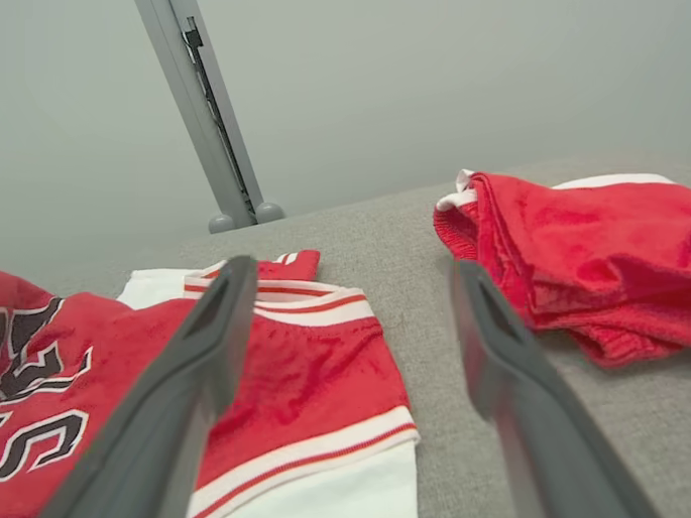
Distance from camera: which is greater, the spot at (x=564, y=231) or the spot at (x=215, y=23)? Return JSON.
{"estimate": "spot at (x=215, y=23)"}
please estimate depth for the spot at (x=594, y=30)
Use metres. Return JSON.
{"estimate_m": 0.592}
Give me the range from the camera to the spot at (x=84, y=371). Use metres. Return JSON.
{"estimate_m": 0.228}
